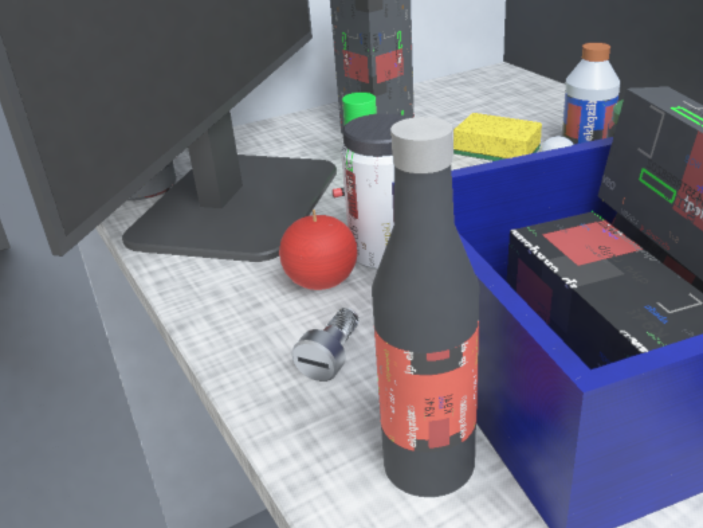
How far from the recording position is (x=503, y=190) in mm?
583

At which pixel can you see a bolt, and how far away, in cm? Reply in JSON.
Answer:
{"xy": [325, 347], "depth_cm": 53.3}

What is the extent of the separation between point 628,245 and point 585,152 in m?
0.092

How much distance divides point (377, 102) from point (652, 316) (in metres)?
0.512

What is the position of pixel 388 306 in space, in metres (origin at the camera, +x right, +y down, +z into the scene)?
(0.020, 0.023, 0.388)

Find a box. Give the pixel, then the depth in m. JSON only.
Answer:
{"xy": [373, 40], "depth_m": 0.854}

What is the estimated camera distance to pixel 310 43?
1.015 metres

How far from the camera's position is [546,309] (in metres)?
0.545

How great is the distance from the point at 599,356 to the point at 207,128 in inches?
16.90

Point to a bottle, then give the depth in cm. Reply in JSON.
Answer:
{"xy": [425, 321], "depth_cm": 38.1}

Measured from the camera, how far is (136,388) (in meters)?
1.123

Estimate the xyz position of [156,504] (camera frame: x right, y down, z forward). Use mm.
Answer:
(-364, 451, 1413)

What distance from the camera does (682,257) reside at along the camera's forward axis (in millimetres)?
514

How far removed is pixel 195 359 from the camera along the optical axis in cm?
58.9

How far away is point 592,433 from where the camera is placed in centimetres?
36.7

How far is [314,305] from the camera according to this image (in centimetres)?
63.9
